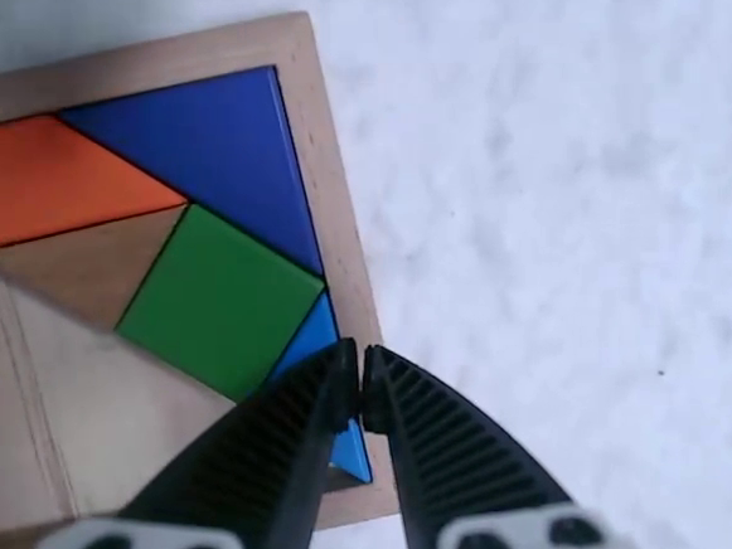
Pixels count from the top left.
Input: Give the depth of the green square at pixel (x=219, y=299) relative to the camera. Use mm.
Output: 139
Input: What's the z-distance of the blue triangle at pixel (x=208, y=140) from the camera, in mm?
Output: 134
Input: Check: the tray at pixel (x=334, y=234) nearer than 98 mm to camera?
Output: No
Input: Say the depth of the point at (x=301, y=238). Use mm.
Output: 137
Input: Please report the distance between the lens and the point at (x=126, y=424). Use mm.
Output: 148
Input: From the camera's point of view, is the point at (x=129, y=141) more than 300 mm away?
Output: No
